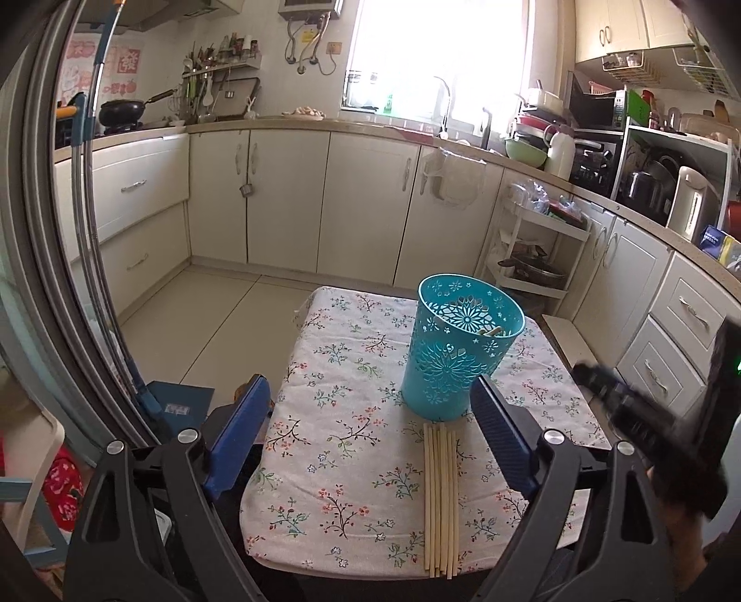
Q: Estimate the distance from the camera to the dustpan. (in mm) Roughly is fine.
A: Roughly 696 millimetres
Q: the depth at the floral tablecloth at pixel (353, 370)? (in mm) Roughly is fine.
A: Roughly 405 millimetres
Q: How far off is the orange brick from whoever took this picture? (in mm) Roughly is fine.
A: No orange brick visible
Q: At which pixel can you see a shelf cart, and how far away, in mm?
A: (533, 245), 1080 millimetres
